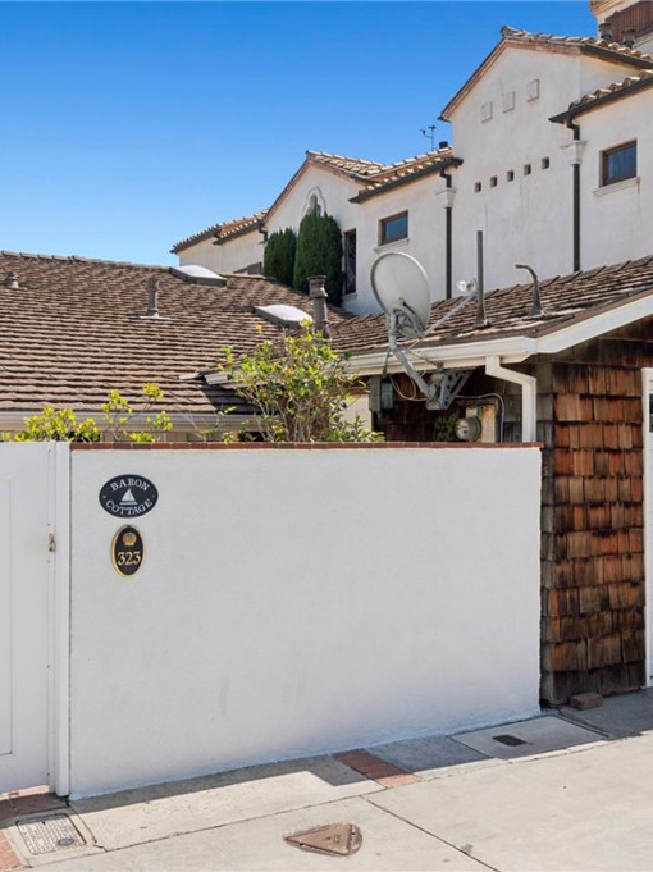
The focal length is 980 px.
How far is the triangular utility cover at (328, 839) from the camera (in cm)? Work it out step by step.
Edges: (283, 839), (362, 839)
Physical size ≈ 32.9 cm
Apparent size = 362 - 283 = 79 px
Depth = focal length × physical size / apparent size = 980 × 32.9 / 79 = 408.1 cm
